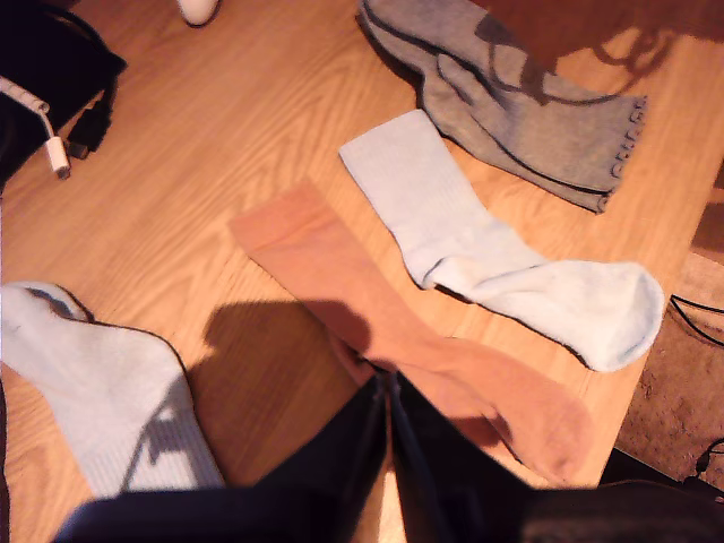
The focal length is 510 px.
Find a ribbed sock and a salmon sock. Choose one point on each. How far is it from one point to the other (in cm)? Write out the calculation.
Ribbed sock: pixel (487, 250), depth: about 34.2 cm
Salmon sock: pixel (341, 273), depth: about 31.1 cm
Gap in the image plane: about 9.7 cm
Depth gap = 34.2 - 31.1 = 3.1 cm
Distance = sqrt(gap in the image plane^2 + depth gap^2) = sqrt(9.7^2 + 3.1^2) = 10.2 cm
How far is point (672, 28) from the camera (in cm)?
42.4
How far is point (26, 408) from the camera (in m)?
0.31
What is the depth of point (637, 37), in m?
0.42
